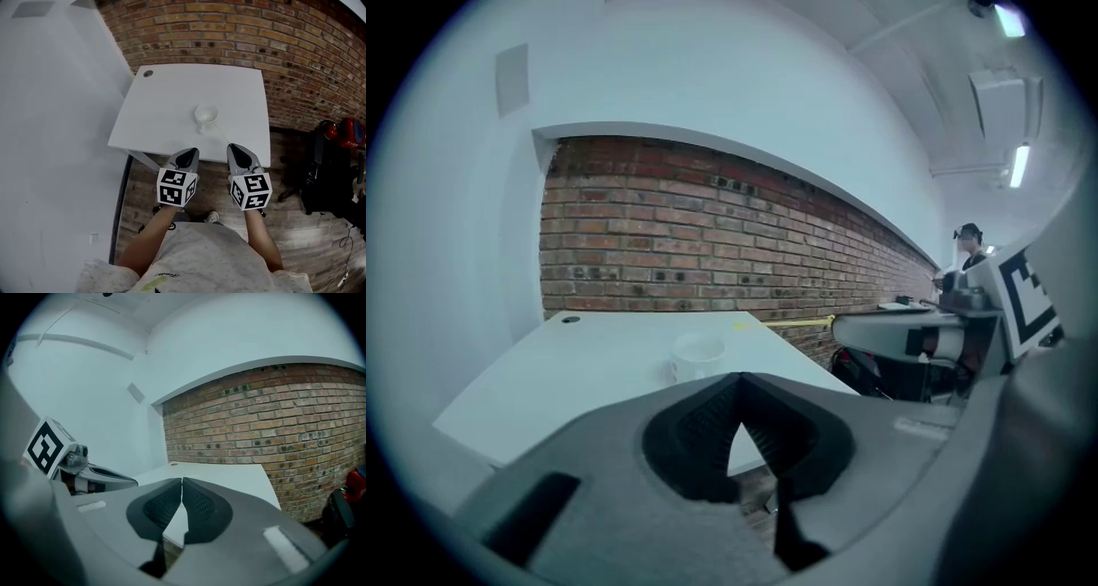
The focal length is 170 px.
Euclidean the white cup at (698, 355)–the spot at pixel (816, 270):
33 inches
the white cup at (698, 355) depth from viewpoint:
13 inches
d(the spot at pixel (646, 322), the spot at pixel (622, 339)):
5 inches
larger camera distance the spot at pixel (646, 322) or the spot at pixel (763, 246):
the spot at pixel (763, 246)
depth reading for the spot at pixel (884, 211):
36 inches
